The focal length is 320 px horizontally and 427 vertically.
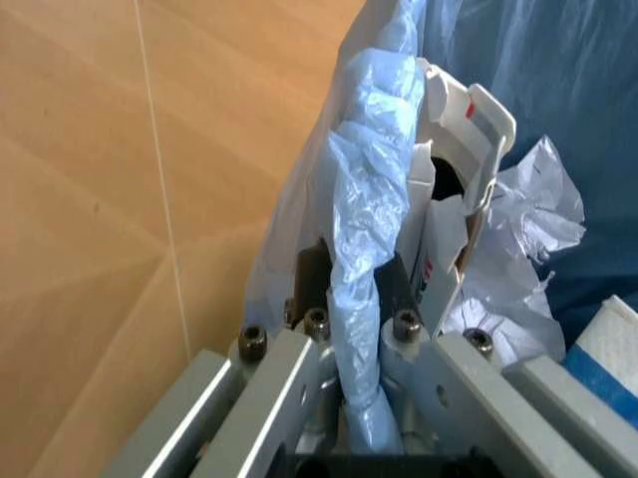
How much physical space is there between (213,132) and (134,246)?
0.551 feet

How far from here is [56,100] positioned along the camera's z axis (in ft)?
1.47

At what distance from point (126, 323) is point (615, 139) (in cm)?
43.7

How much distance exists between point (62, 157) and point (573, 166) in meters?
0.54

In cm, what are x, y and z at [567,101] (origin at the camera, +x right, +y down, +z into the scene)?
(13.8, -5.8, 17.7)

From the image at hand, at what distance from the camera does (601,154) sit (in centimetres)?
17.7

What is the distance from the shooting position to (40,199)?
394mm

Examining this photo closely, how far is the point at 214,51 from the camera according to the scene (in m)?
0.54

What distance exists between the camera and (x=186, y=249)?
1.337 ft

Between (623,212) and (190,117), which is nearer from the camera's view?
(623,212)

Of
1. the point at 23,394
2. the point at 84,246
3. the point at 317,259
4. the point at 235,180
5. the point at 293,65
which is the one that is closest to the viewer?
the point at 317,259

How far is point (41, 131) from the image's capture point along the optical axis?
1.401 feet

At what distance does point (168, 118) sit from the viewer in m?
0.47

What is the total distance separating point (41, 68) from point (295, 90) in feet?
1.22

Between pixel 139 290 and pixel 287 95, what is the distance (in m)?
0.32

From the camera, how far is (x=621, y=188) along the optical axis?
18.1cm

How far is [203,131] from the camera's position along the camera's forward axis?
47.8 centimetres

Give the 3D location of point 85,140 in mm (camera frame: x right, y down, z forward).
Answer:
(-317, -103, 436)

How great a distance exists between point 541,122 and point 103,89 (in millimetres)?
543

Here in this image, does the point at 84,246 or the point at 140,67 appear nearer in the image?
the point at 84,246

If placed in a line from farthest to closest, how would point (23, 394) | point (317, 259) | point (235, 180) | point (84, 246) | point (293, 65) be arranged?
point (293, 65) > point (235, 180) > point (84, 246) > point (23, 394) > point (317, 259)

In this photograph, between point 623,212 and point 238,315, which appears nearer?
point 623,212

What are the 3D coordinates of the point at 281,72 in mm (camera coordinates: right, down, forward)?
(-62, -219, 555)
